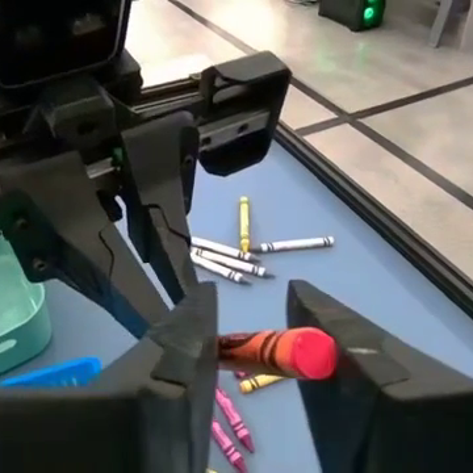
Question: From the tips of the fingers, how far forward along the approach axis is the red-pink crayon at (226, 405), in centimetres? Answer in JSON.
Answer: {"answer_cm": 16.5}

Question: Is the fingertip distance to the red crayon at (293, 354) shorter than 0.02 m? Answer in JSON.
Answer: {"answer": false}

